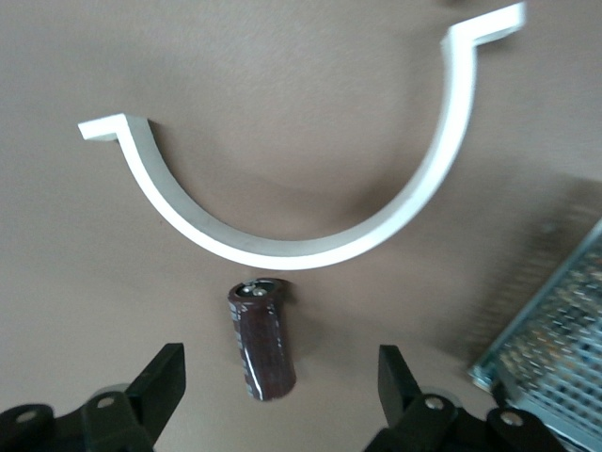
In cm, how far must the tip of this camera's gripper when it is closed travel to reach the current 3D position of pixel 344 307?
5.6

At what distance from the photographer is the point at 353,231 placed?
185 mm

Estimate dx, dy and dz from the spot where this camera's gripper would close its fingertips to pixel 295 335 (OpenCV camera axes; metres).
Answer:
(0.005, 0.000, 0.052)

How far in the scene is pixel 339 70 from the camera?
17.2cm

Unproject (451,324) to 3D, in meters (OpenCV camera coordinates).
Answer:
(0.081, 0.051, 0.198)

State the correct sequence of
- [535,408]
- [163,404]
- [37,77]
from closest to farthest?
[163,404] → [535,408] → [37,77]

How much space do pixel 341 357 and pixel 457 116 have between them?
144 millimetres

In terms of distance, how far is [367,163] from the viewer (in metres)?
0.181

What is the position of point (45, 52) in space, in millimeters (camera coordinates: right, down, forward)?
(-136, -94, 191)

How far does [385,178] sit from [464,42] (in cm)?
6.6

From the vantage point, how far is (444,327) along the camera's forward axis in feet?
0.653

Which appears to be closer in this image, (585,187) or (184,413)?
(585,187)

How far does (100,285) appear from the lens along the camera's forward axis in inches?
8.93

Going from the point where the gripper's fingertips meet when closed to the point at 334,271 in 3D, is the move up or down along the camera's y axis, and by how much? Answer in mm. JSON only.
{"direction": "up", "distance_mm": 39}

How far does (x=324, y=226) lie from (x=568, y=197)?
0.118m

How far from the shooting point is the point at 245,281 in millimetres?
210

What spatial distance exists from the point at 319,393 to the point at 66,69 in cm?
23.2

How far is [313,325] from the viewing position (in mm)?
212

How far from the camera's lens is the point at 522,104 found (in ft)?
0.537

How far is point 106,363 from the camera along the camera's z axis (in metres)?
0.244

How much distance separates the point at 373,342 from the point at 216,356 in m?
0.098

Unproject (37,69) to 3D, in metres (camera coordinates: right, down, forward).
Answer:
(-0.143, -0.086, 0.194)

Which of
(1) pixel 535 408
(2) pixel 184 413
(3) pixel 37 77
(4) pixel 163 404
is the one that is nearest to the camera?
(4) pixel 163 404

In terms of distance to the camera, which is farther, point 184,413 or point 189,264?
point 184,413

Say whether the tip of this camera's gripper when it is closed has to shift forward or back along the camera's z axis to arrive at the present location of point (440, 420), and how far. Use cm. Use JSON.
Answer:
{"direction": "back", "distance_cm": 6.5}

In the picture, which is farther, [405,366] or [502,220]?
[502,220]

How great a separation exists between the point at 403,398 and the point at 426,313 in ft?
0.296
